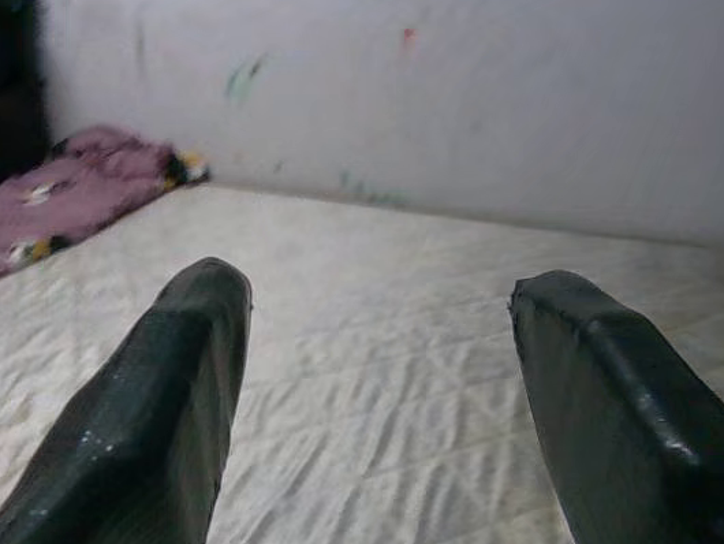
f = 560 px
**What depth would a depth sensor at the camera report for point 612,302, in m?**
0.082 metres

**Find the depth of point 77,301. I need it in m.**
0.920 metres

**Straight-line distance, point 77,301 to point 374,306, in m?**
0.504 metres

